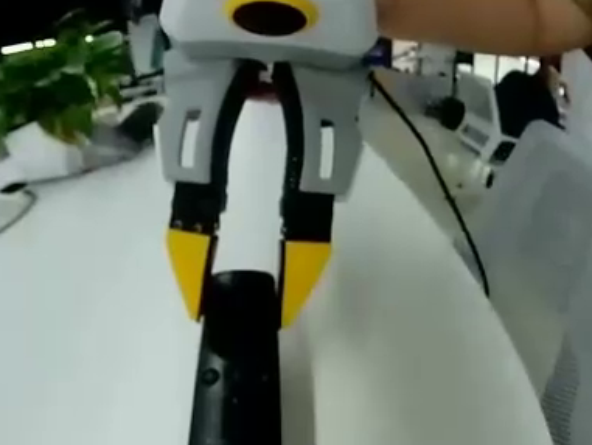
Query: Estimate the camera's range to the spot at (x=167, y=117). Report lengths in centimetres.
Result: 13.3 centimetres
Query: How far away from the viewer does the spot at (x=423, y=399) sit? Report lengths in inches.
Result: 6.4 inches
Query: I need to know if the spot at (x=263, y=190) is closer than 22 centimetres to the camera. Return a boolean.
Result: false
